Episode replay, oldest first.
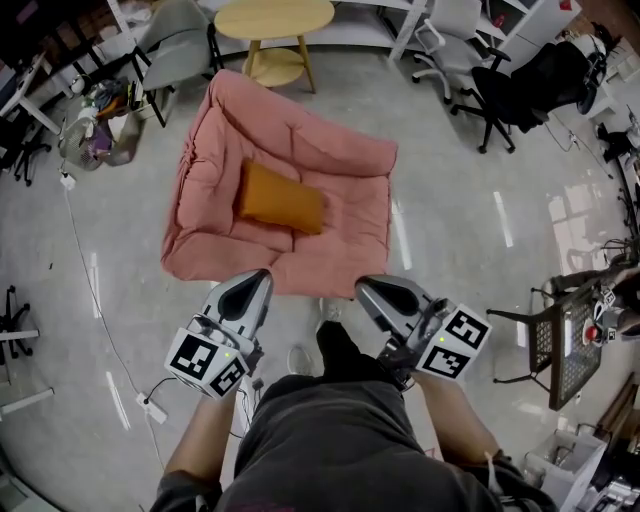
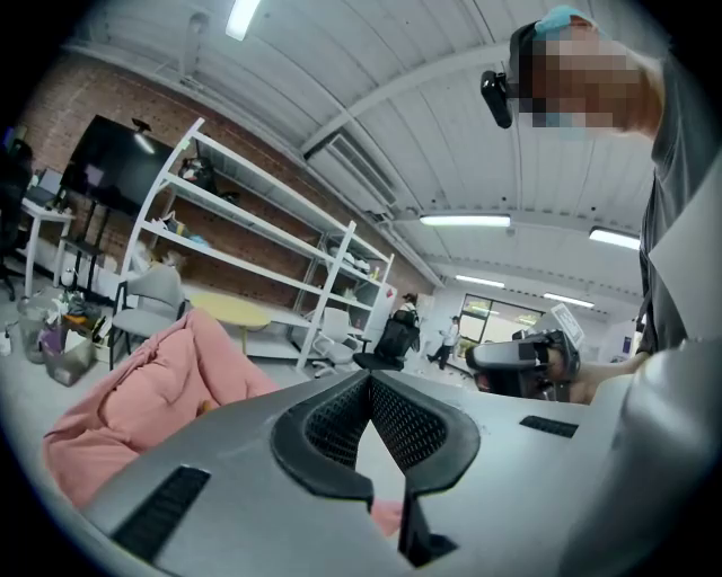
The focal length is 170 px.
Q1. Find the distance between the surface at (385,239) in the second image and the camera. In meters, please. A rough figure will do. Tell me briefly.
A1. 3.7 metres, roughly.

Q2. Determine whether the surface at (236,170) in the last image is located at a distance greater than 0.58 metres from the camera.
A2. Yes.

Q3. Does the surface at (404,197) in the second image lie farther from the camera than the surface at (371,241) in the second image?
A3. No.

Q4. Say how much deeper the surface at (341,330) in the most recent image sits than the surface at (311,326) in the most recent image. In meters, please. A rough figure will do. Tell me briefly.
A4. Close to 0.3 metres.

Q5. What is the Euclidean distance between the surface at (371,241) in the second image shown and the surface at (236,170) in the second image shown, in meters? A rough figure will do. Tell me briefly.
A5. They're about 2.6 metres apart.

